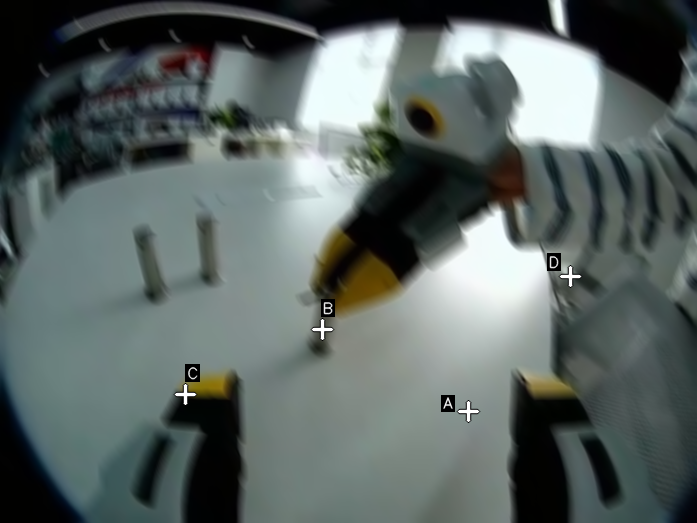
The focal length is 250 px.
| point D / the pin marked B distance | 57.0 inches |
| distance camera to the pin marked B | 7.1 inches |
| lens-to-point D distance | 37.8 inches |
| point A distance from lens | 6.1 inches |
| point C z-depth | 2.8 inches |
